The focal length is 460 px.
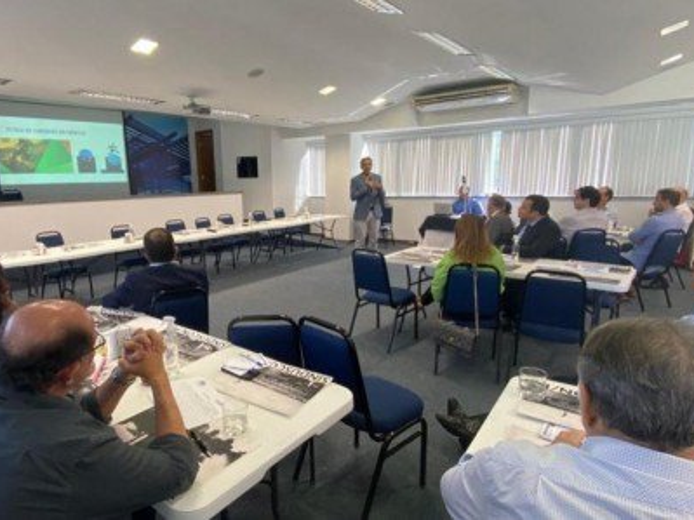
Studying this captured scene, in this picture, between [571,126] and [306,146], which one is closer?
[571,126]

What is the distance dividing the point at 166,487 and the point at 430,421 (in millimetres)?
2215

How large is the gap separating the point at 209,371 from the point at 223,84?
226 inches

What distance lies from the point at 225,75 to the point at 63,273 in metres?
3.36

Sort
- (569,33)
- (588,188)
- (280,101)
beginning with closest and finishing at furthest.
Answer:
(569,33) < (588,188) < (280,101)

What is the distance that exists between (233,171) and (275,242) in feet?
10.6

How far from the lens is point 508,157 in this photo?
9179 mm

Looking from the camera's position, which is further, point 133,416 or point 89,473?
point 133,416

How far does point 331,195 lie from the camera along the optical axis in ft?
35.3

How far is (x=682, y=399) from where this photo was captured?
35.0 inches

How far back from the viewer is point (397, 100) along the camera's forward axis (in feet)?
30.2

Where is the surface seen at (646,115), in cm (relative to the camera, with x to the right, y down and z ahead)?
(452, -223, 788)

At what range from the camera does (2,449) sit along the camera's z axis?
2.57 ft

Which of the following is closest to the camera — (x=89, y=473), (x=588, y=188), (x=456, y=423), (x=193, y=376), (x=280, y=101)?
(x=89, y=473)

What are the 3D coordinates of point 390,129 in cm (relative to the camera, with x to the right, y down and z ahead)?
(84, -272, 982)

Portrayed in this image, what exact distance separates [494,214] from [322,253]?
434cm

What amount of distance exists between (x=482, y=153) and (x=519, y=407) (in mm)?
8435

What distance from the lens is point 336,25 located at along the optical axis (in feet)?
16.1

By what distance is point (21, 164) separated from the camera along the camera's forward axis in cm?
752

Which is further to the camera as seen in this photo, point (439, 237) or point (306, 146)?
point (306, 146)

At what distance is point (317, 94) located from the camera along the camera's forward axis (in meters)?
7.78

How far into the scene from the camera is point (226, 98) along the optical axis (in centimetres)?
721

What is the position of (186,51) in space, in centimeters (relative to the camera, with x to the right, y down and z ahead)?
(-187, -242, 511)
